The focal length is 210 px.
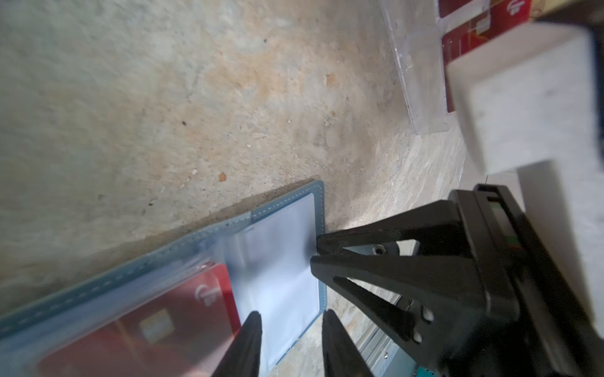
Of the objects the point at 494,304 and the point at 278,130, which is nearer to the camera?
the point at 494,304

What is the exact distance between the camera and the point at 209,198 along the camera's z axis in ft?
0.30

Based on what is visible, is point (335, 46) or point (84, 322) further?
point (335, 46)

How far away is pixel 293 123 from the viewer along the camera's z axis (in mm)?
116

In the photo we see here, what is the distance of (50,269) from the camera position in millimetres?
62

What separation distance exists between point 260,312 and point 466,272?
0.329ft

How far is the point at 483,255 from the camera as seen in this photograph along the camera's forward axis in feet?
0.28

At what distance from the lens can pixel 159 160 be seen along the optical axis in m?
0.08

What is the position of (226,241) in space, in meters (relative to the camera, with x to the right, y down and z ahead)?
(-0.030, 0.017, 0.098)

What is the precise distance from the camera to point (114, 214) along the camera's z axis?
7.0 cm

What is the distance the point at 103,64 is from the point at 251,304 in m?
0.11

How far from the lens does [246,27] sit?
0.287 ft

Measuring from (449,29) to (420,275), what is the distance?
0.19 metres

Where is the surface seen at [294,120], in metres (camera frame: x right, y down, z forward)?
(0.002, -0.041, 0.116)

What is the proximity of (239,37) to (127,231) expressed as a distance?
0.08 m

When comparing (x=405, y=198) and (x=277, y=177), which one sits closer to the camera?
(x=277, y=177)

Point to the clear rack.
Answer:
(415, 81)

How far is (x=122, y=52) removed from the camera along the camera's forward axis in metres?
0.06
